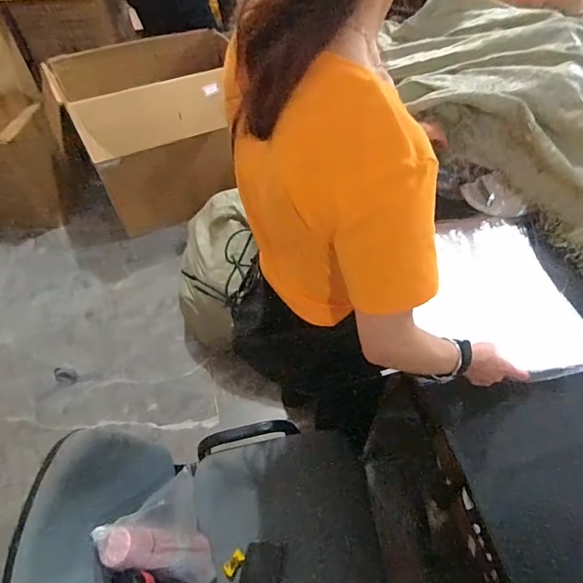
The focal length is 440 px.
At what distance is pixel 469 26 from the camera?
1.066 metres

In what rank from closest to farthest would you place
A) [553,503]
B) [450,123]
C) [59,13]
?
1. [553,503]
2. [450,123]
3. [59,13]

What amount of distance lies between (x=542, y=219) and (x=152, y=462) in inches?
38.34

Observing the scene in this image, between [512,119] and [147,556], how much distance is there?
109.1 centimetres

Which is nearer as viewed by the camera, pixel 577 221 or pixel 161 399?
pixel 577 221

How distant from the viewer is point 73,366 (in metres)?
1.799

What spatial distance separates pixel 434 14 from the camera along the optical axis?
1.094m

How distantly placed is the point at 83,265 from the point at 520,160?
191.3cm

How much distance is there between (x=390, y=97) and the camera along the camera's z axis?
16.67 inches

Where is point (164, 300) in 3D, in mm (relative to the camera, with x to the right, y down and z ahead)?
(-555, 48, 2037)

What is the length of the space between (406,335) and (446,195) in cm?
59.4

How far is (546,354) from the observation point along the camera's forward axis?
0.748 m

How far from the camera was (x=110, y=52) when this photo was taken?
224.8 centimetres

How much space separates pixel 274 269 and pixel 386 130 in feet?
1.157

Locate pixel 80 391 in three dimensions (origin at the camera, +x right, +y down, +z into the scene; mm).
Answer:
(-793, 387, 1757)

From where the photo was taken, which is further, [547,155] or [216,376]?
[216,376]

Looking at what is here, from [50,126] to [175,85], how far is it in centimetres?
75.9

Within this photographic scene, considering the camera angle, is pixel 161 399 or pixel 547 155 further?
pixel 161 399

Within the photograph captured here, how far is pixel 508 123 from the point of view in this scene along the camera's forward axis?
921mm

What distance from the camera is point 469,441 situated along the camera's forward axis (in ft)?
2.190

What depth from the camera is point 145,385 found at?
171.1 centimetres

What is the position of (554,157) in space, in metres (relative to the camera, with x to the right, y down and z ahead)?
(0.542, -0.276, 0.867)

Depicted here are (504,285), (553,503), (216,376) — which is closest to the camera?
(553,503)
